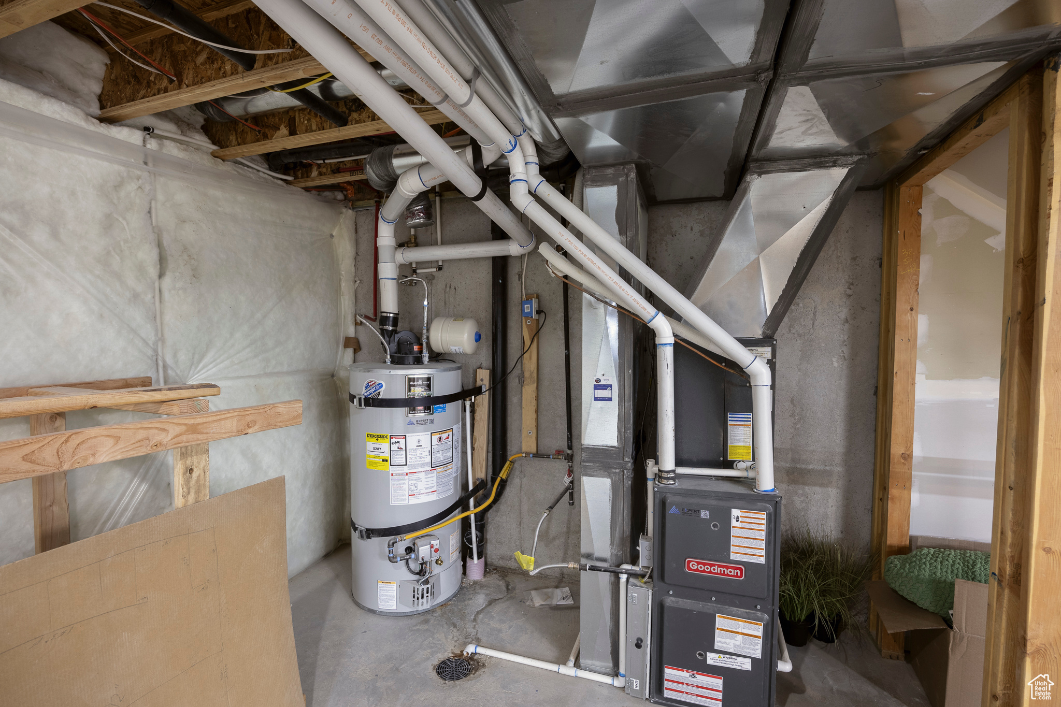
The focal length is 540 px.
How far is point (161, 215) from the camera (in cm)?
192.8
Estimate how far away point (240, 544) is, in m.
1.519
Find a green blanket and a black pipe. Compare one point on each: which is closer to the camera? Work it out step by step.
Green blanket: pixel (935, 576), depth ≈ 174.9 cm
Black pipe: pixel (499, 356), depth ≈ 244.4 cm
Depths: 174.9 < 244.4
Closer: green blanket
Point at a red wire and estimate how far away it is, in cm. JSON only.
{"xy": [125, 42], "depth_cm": 158.2}
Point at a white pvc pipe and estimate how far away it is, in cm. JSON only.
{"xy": [689, 316], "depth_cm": 164.3}
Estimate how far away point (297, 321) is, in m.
2.462
